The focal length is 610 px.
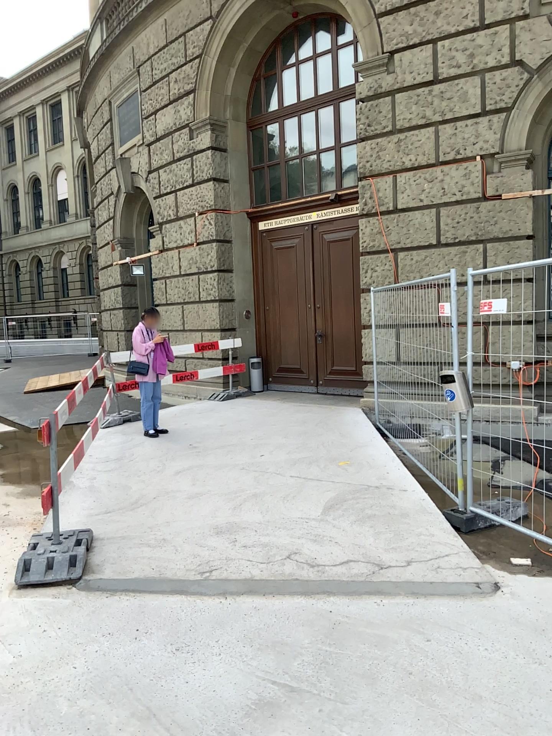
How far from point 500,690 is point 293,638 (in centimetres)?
97

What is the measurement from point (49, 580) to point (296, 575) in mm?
1505

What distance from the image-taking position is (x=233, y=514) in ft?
15.9

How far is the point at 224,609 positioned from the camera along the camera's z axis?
134 inches

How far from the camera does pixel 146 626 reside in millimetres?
3201

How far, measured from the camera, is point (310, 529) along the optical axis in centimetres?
452

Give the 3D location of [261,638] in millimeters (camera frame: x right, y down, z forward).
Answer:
(-77, 1354, 3043)

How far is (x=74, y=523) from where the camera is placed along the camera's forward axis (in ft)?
15.4

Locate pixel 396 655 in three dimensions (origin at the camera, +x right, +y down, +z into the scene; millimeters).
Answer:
(560, 1357, 2867)

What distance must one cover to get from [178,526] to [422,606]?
6.52 feet

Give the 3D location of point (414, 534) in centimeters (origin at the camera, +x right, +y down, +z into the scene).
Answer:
(97, 120, 436)

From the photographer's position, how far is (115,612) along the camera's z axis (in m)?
3.38

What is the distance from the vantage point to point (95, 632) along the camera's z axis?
124 inches

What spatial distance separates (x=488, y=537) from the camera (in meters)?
4.43

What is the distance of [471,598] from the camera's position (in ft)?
11.3
